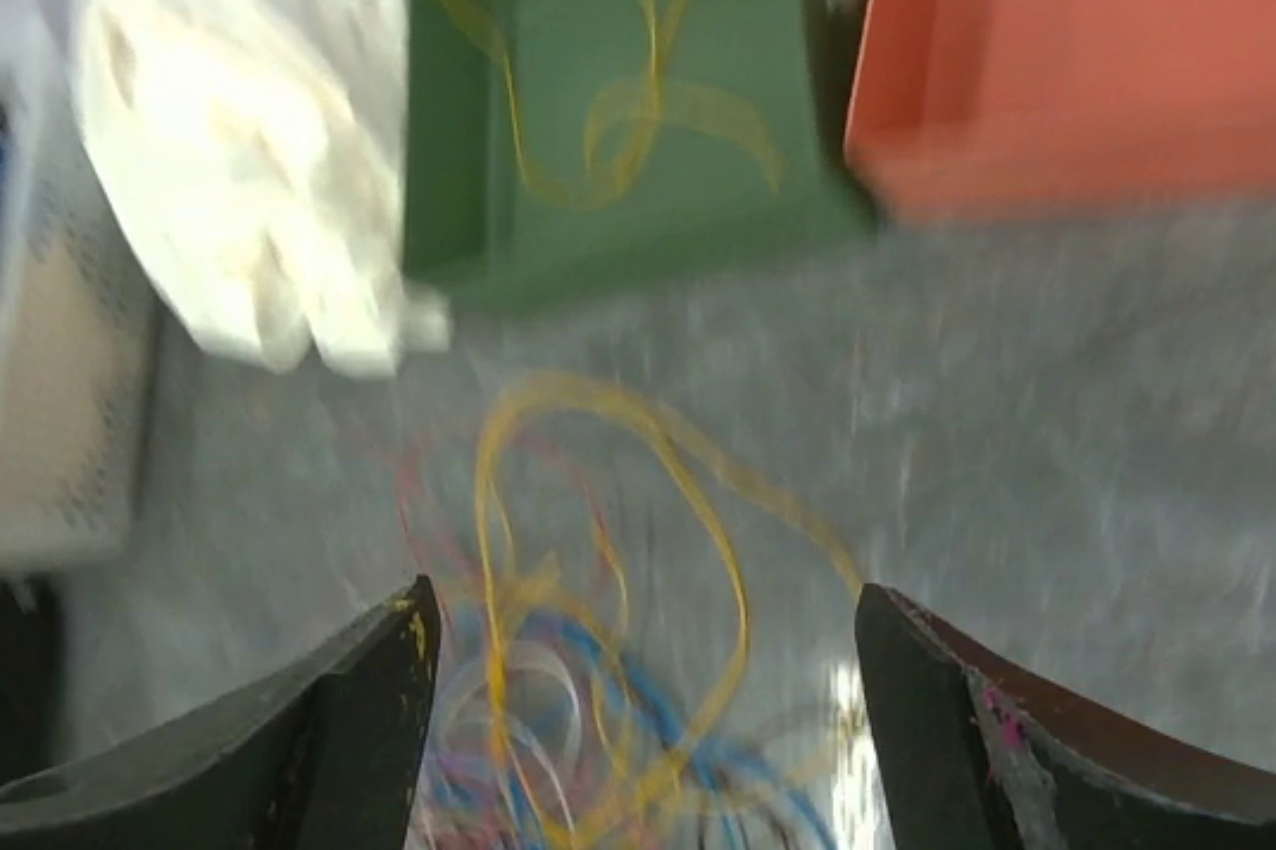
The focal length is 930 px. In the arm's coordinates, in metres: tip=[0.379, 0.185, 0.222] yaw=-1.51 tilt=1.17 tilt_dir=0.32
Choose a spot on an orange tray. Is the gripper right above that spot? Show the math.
Orange tray: at (1062, 55)
Where the gripper would land: (957, 656)
Offset right in the picture ≈ 0.057 m
Offset up in the picture ≈ 0.210 m
Picture right, in the arm's axes = (cos(yaw), sin(yaw)) = (cos(-1.51), sin(-1.51)) = (0.061, -0.998)
Picture up, in the arm's axes = (-sin(yaw), cos(yaw)) = (0.998, 0.061)
Move = offset right × picture right + offset up × picture up = 0.057 × (0.061, -0.998) + 0.210 × (0.998, 0.061) = (0.213, -0.044) m
Target = tip + move = (0.379, 0.185) + (0.213, -0.044) = (0.592, 0.141) m
Distance to move = √(0.213² + (-0.044)²) = 0.217 m
Lined up (within 0.02 m)? 0.217 ≥ 0.02, so no
